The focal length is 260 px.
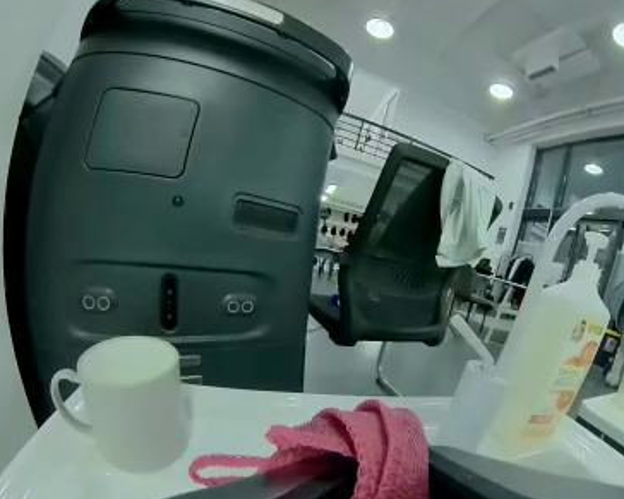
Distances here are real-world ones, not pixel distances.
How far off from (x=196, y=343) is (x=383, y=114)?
6.392 meters

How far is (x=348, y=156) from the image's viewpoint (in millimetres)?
5874

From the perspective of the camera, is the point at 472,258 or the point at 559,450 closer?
the point at 559,450

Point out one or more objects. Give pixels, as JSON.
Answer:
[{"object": "cloth", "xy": [376, 484]}]

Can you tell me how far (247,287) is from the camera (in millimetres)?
478

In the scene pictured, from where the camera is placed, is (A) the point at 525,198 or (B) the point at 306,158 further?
(A) the point at 525,198

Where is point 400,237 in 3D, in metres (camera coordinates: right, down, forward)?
(0.262, -0.044, 0.771)

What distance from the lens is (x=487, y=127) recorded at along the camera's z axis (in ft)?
18.797

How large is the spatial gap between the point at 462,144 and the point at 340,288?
671.0cm

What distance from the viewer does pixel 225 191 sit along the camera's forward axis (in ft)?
1.458

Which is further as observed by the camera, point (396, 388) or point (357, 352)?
point (357, 352)

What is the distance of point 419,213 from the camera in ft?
2.421

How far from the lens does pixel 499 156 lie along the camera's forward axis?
582.7 centimetres

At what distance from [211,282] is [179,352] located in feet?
0.442

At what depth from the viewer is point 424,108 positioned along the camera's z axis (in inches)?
222.62

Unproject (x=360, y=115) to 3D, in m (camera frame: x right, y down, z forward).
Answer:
(0.937, -3.019, 5.770)

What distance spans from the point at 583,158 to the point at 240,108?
670.8 cm

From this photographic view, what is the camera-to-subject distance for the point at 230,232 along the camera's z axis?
1.494ft
